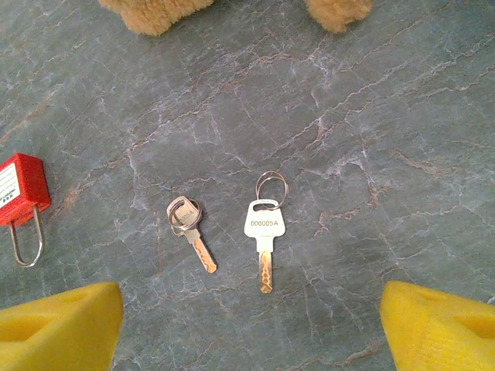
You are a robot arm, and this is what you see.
Question: how much do i slide the jaws over and up or down so they're lined up on the brown teddy bear
I need it in cm.
Answer: left 7.3 centimeters, then up 8.5 centimeters

Question: Which side of the fingers is the red padlock on, and how far over (cm)?
Answer: left 16.8 centimeters

Question: Measure the sideways offset of the key at pixel column 264, row 226 from the jaws. I need it in cm.
Answer: right 0.7 centimeters

Question: How far should I advance the hand so its fingertips are level with the key at pixel column 264, row 226 (cm)?
Answer: 7.9 centimeters

